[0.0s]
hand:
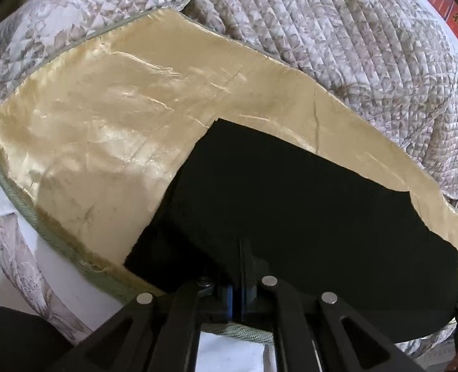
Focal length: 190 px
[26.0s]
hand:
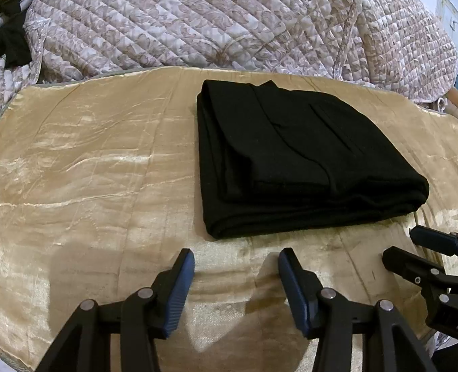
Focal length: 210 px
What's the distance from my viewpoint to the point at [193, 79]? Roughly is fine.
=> 321 millimeters
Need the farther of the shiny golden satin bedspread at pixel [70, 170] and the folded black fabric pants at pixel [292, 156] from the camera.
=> The shiny golden satin bedspread
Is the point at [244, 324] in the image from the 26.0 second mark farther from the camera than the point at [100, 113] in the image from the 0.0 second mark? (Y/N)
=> N
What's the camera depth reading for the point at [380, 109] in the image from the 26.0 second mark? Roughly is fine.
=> 300 millimeters
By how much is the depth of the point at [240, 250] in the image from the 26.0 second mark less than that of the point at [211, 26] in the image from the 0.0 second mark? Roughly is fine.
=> 245 millimeters
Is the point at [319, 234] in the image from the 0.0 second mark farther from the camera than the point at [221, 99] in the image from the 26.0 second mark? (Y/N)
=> N
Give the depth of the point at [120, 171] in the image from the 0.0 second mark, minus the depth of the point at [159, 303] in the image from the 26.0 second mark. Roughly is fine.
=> 55 millimeters
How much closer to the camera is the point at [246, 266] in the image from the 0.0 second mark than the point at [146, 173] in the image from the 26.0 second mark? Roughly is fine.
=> 82 millimeters
